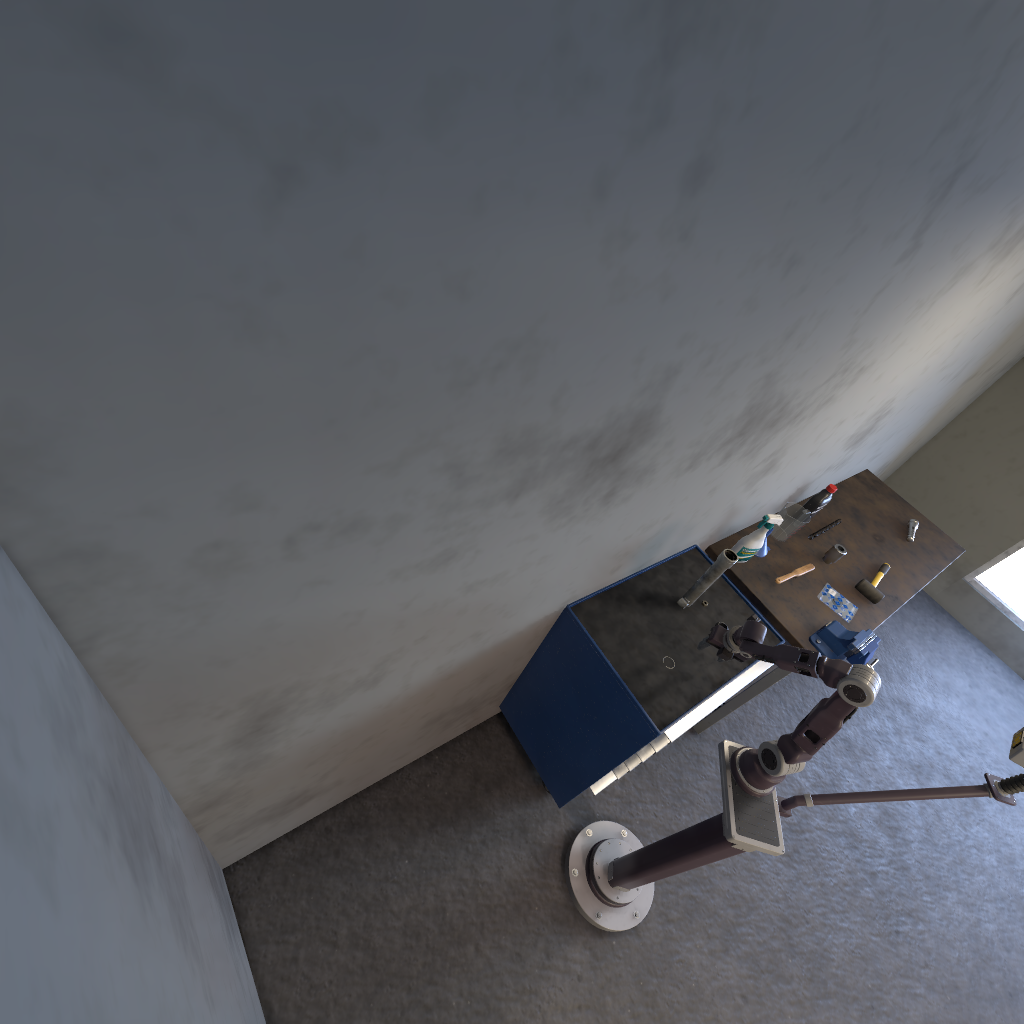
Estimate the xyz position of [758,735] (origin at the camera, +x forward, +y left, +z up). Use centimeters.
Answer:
(273.0, -125.9, -114.1)

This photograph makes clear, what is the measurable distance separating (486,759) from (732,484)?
1.513 metres

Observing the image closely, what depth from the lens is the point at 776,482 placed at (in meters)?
2.069

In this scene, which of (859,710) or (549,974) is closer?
(549,974)

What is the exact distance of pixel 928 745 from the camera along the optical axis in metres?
2.991

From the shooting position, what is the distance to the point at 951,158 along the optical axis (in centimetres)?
94.8

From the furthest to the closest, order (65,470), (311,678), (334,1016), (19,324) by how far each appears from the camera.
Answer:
(334,1016)
(311,678)
(65,470)
(19,324)

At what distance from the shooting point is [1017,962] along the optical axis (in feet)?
7.689

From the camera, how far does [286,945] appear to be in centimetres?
173.1

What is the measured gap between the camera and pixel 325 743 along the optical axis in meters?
1.433

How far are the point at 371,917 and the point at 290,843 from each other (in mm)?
379

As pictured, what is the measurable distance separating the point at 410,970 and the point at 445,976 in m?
0.120

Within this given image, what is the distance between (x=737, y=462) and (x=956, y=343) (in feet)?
3.847

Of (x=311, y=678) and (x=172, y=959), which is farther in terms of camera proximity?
(x=311, y=678)

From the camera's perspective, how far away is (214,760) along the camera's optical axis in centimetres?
112.5

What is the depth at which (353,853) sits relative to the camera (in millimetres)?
1940

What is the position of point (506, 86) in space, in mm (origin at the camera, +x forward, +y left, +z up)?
(448, 5, 356)

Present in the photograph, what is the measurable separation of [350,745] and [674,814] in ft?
5.126

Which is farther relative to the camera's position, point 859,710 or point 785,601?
point 859,710

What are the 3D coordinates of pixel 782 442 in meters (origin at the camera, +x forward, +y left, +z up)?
(1.701, -0.861, 0.221)

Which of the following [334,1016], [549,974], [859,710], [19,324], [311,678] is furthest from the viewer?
[859,710]

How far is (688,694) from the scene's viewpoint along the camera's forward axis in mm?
1636

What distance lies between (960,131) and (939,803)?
3.196 meters
